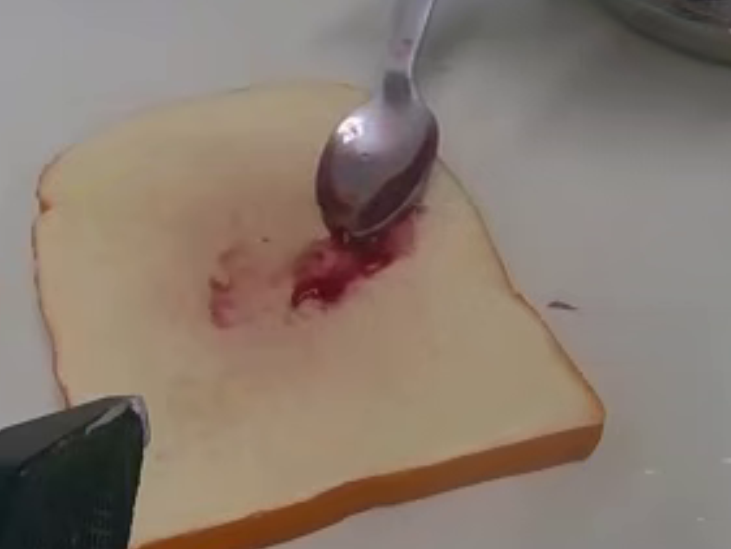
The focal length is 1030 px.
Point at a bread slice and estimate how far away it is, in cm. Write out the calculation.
Pixel: (321, 383)
Edges: (57, 378), (493, 245)
Size in pixels = √((493 - 57)² + (378 - 245)²) = 456 px
Actual size ≈ 10.0 cm
Depth = focal length × actual size / size in pixels = 1030 × 10.0 / 456 = 22.6 cm
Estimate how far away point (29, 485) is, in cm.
7.5
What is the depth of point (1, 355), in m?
0.23
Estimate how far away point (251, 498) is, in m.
0.19
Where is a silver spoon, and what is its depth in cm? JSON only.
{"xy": [383, 147], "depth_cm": 24.2}
